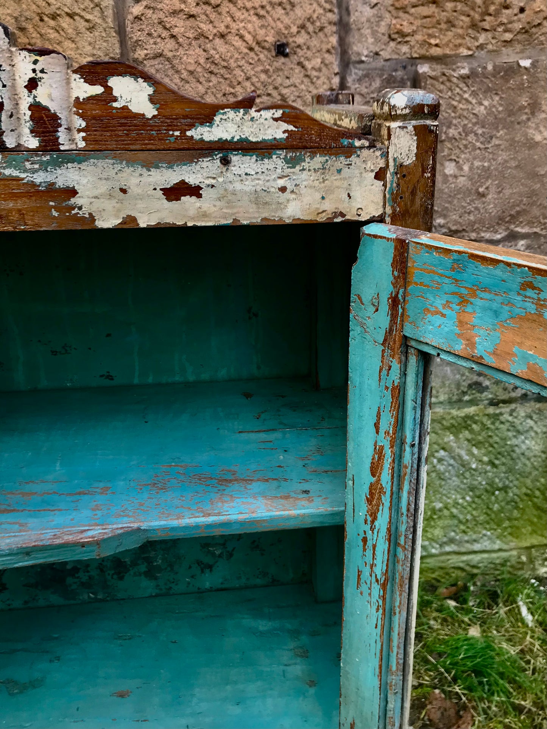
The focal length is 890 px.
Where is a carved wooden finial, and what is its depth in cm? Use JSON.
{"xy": [407, 154], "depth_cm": 86.5}
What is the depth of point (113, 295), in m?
1.297
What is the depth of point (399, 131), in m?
0.855
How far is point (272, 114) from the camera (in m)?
0.843
